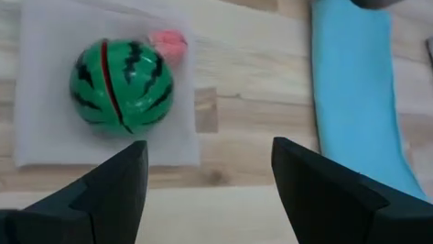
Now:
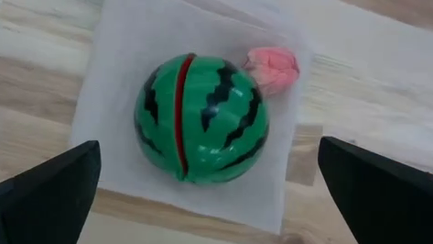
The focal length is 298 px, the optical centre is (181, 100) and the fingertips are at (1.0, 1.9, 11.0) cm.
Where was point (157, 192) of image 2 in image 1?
[100, 155]
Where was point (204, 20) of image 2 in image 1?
[109, 18]
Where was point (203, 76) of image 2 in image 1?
[118, 51]
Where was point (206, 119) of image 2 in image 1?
[128, 76]
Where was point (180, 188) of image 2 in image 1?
[118, 149]
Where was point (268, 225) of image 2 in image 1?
[189, 158]
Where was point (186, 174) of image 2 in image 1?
[121, 121]
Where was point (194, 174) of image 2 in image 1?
[127, 120]
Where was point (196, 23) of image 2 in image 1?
[102, 21]
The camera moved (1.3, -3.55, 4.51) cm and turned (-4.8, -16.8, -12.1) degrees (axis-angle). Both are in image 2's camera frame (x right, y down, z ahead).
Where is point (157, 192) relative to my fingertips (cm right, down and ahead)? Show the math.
In image 1: (100, 155)
Lens distortion: small
Without the rotation = (100, 155) rotated by (4.8, 16.8, 12.1) degrees = (182, 120)
Parallax in y = 120 - 192 = -72 px
Pixels from centre = 120 - 100 = 20 px
Depth = (focal length * move down - pixels from centre * move ahead) / parallax = (298 * (-3.55) - 20 * 4.51) / (-72) = (-1057.9 - 90.2) / (-72) = -1148.1 / (-72) = 15.9 cm
Right of the camera = (x - centre x) * depth / focal length = (157 - 181) * 15.9 / 298 = -1.3 cm
Down from the camera = (y - centre y) * depth / focal length = (192 - 100) * 15.9 / 298 = 4.9 cm
Offset = (right, down, depth) - fingertips = (-1.3, 4.9, 15.9) - (1.0, 1.9, 11.0) = (-2.3, 3.0, 4.9) cm
Between the fingers? no
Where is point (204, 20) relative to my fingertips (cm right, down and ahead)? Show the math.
In image 1: (109, 18)
Lens distortion: small
Without the rotation = (109, 18) rotated by (4.8, 16.8, 12.1) degrees = (218, -12)
Parallax in y = -12 - 20 = -32 px
Pixels from centre = -12 - 100 = -112 px
Depth = (focal length * move down - pixels from centre * move ahead) / parallax = (298 * (-3.55) - (-112) * 4.51) / (-32) = (-1057.9 - (-505.12)) / (-32) = -552.78 / (-32) = 17.3 cm
Right of the camera = (x - centre x) * depth / focal length = (204 - 181) * 17.3 / 298 = 1.3 cm
Down from the camera = (y - centre y) * depth / focal length = (20 - 100) * 17.3 / 298 = -4.6 cm
Offset = (right, down, depth) - fingertips = (1.3, -4.6, 17.3) - (1.0, 1.9, 11.0) = (0.3, -6.5, 6.3) cm
Between the fingers? no
